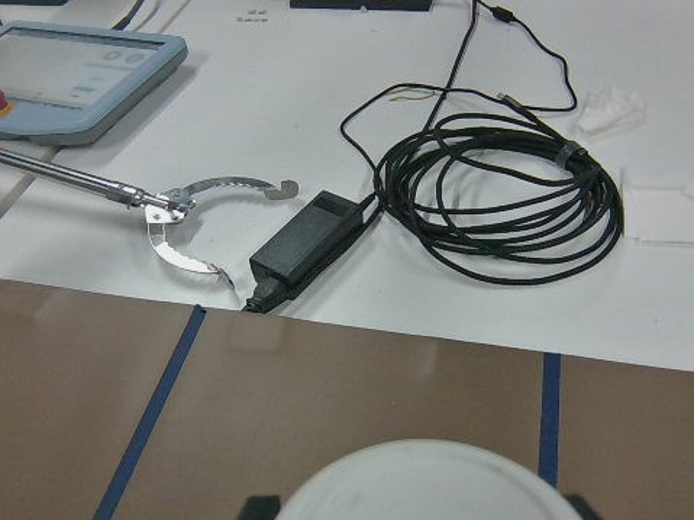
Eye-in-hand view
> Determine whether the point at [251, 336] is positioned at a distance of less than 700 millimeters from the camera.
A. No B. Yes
B. Yes
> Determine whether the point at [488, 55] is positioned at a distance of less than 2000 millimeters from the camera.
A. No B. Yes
B. Yes
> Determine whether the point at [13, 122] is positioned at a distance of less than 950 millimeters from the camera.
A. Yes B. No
A. Yes
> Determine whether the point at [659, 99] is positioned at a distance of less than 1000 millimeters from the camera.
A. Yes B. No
A. Yes
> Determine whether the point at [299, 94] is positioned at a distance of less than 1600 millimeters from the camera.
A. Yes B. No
A. Yes
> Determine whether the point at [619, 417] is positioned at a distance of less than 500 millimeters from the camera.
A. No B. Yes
B. Yes
